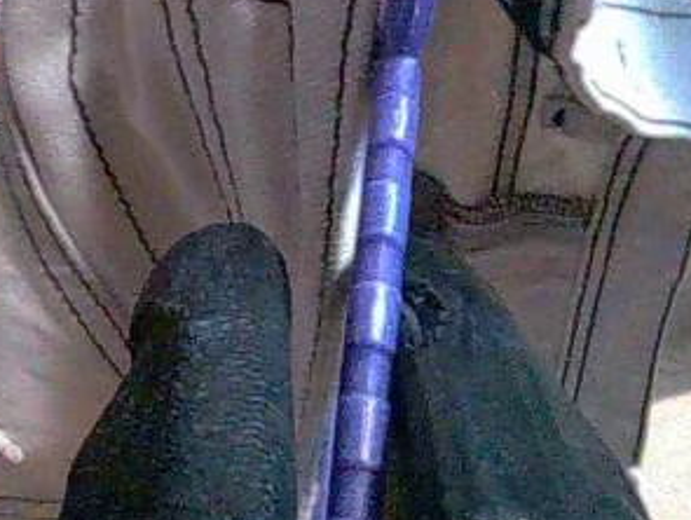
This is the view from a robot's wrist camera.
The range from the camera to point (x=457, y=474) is 6.5 cm.
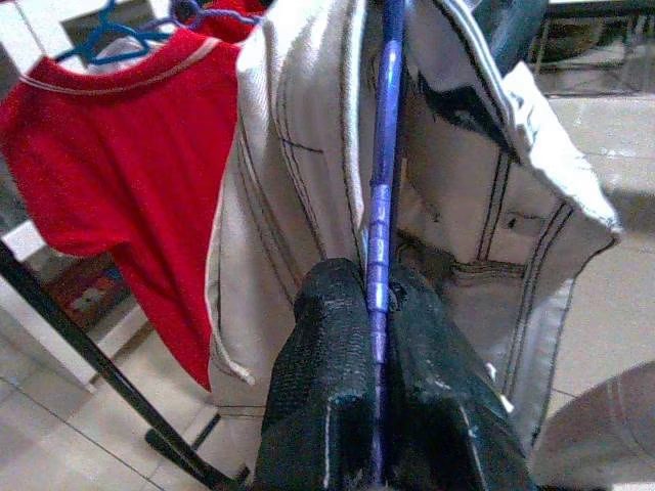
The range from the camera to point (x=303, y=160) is 10.7 cm.
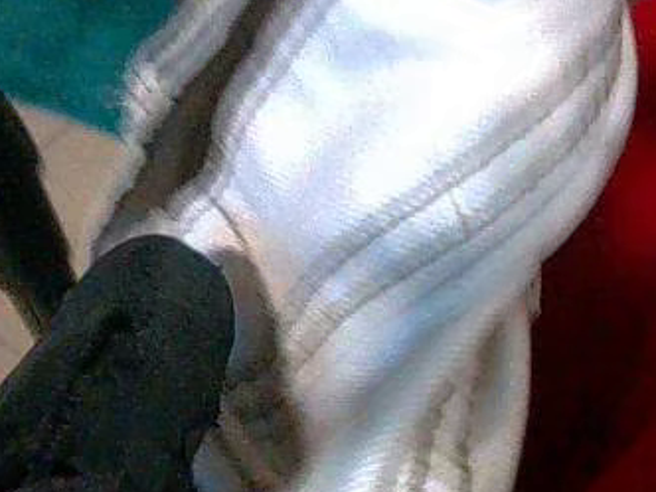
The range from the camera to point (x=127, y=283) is 8.4 cm.
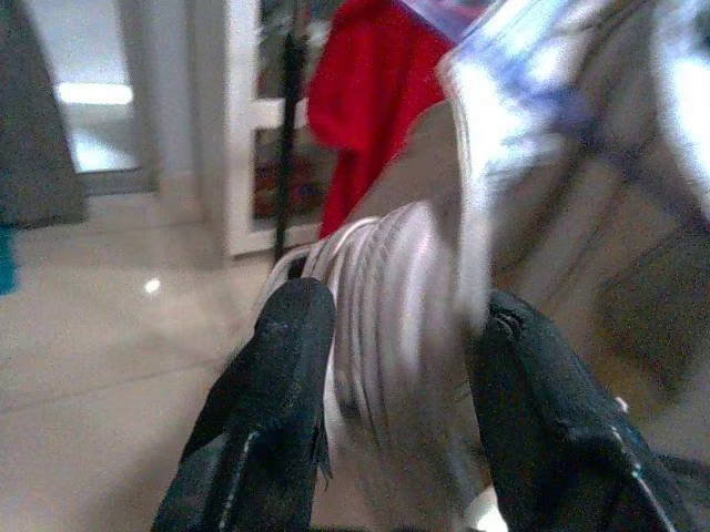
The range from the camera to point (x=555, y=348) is 7.0 cm.
